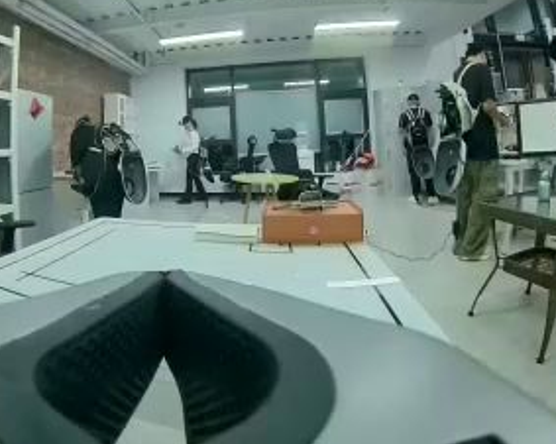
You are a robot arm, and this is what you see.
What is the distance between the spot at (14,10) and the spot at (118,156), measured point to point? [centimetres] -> 196.0 centimetres
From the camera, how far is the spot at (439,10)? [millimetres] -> 3676 millimetres
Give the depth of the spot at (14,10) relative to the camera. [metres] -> 1.581 metres
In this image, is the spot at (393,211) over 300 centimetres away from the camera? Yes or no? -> Yes
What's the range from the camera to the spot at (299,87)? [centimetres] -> 461.2 centimetres
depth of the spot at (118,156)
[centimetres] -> 212.5 centimetres
